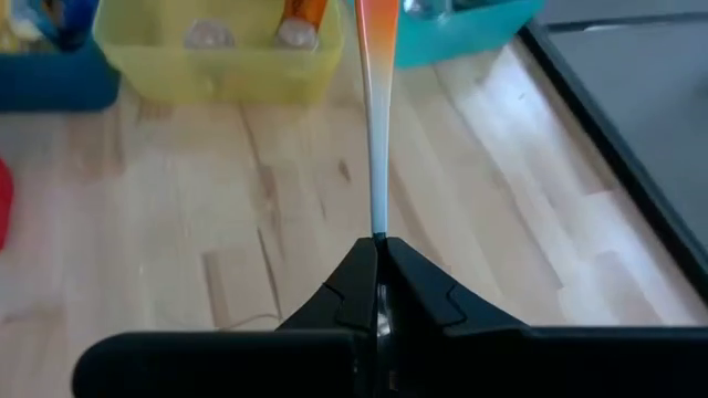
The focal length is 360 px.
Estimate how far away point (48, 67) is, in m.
0.25
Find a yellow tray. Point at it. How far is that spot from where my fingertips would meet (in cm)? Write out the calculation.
Where the fingertips would meet: at (387, 256), depth ≈ 10.9 cm
Yellow tray: at (257, 72), depth ≈ 29.4 cm
Forward = object depth − fingertip depth = 29.4 − 10.9 = 18.5 cm
Right of the fingertips ≈ -8.8 cm
Down from the fingertips ≈ -11.9 cm
Total distance = √(forward² + right² + down²) = √(18.5² + (-8.8)² + (-11.9)²) = 23.7 cm
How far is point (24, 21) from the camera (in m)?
0.25
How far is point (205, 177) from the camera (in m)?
0.29
